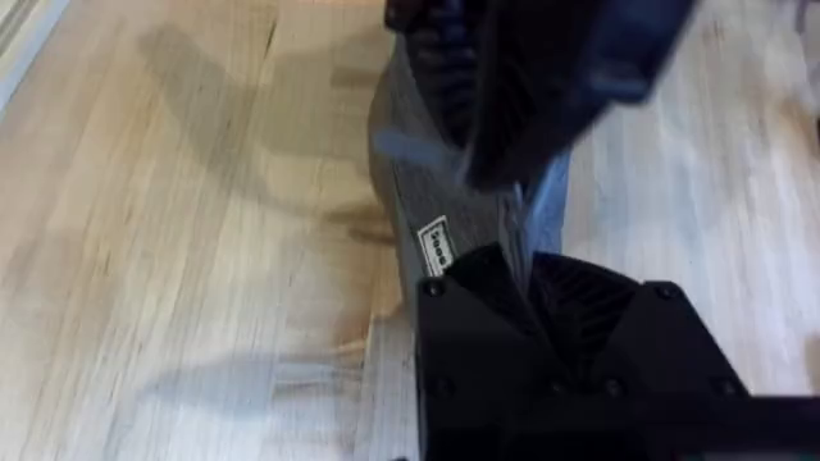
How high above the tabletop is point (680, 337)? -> It's 177 millimeters up.
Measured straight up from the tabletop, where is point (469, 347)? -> Its height is 173 millimeters.
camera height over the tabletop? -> It's 268 millimeters up.
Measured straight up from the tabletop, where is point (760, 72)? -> It's 0 millimeters up.
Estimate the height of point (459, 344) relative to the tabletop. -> It's 172 millimeters up.
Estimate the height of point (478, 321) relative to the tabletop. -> It's 168 millimeters up.
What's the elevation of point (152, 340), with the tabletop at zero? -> It's 0 millimeters up.
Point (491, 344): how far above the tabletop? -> Its height is 173 millimeters.
